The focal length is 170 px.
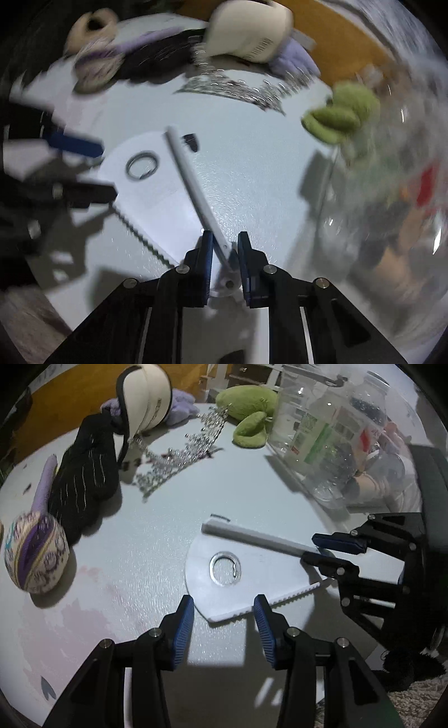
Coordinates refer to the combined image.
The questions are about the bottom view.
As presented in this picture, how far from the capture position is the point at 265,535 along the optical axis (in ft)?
0.533

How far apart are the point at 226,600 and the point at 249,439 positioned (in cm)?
25.9

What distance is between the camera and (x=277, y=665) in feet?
0.206

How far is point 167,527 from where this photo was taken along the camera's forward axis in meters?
0.162

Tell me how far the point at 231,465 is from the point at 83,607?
24.7 cm

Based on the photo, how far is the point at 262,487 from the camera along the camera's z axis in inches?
8.21

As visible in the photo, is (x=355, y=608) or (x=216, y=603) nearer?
(x=355, y=608)

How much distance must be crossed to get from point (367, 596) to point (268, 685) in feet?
0.351

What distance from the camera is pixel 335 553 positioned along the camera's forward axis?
0.183 meters

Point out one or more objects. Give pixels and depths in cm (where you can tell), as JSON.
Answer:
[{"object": "pale grey tabletop", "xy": [157, 521], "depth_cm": 16.4}, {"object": "lilac strip", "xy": [44, 487]}, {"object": "fluffy lilac cloth", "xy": [179, 406]}, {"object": "patterned purple-and-cream fabric ball", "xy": [35, 553]}, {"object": "green plush toy", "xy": [249, 408], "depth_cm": 25.0}, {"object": "clear plastic container", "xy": [333, 437]}]

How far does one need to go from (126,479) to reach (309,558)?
9.26 inches

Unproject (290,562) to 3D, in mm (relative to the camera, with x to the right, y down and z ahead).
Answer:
(68, 8, 162)

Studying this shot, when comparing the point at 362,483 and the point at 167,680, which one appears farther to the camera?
the point at 362,483

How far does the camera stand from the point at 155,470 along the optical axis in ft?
0.636

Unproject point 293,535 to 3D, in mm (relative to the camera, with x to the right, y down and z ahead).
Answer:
(80, -22, 182)

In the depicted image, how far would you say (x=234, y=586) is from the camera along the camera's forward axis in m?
0.146

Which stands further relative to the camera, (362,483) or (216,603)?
(362,483)

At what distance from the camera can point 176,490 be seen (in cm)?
18.5
